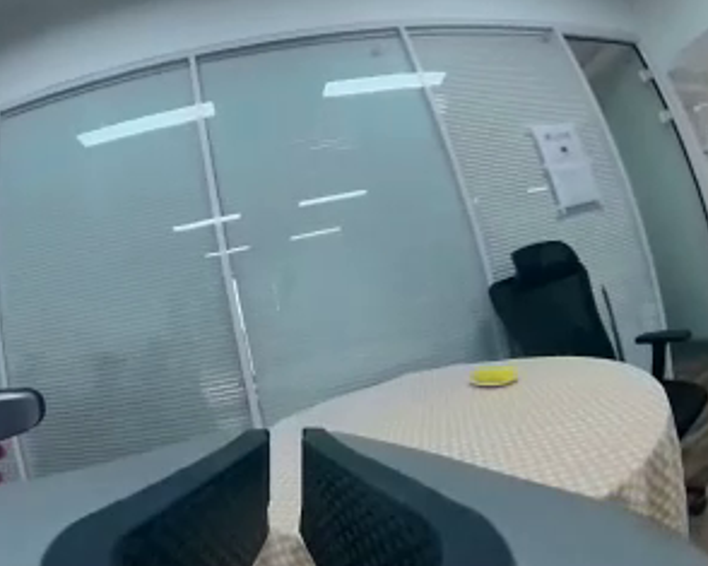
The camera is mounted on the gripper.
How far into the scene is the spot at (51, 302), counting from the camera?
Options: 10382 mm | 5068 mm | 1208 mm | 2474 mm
1208 mm

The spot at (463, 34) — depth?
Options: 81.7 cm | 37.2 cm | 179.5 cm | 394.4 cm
179.5 cm

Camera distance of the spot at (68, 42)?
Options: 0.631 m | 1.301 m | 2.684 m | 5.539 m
1.301 m

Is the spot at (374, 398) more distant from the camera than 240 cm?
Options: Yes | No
No

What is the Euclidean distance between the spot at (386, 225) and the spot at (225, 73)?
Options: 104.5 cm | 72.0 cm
104.5 cm

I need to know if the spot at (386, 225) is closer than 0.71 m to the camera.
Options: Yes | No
No

